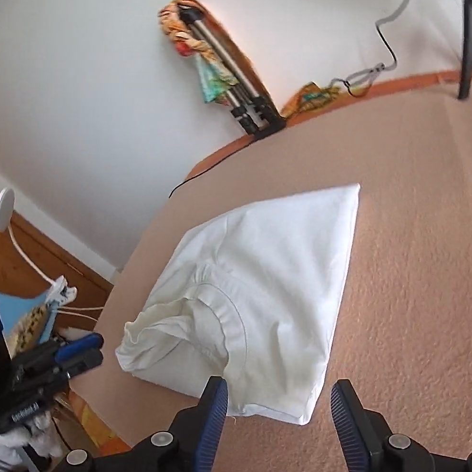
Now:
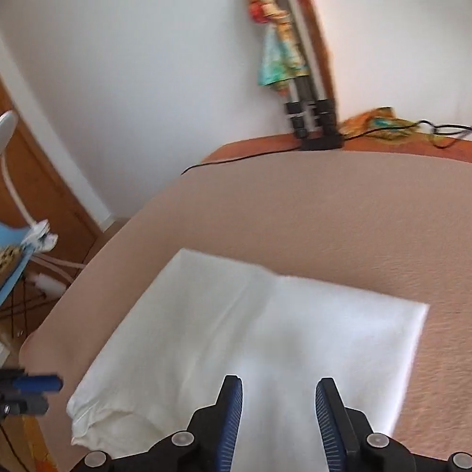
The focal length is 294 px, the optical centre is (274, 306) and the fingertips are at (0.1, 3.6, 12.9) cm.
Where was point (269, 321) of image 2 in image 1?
[246, 232]
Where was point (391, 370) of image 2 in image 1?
[337, 216]
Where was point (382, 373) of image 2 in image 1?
[330, 220]
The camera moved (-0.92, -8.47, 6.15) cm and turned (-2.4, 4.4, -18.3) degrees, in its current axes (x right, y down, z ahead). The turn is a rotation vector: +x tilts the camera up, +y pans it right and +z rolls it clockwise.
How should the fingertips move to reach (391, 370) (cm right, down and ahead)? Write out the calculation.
Same point in image 1: (337, 216)
Lens distortion: significant, but it mostly cancels in the depth
With the camera's turn undone = (337, 216) rotated by (2.4, -4.4, 18.3) degrees = (341, 225)
Parallax in y = 225 - 370 = -145 px
Pixels from centre = 225 - 306 = -81 px
Depth = (focal length * move down - pixels from centre * move ahead) / parallax = (294 * (-8.47) - (-81) * 6.15) / (-145) = (-2490.18 - (-498.15)) / (-145) = -1992.03 / (-145) = 13.7 cm
Right of the camera ~ 5.9 cm
Down from the camera ~ 3.2 cm
Offset = (right, down, depth) - fingertips = (5.9, 3.2, 13.7) - (0.1, 3.6, 12.9) = (5.8, -0.4, 0.8) cm
Between the fingers? no
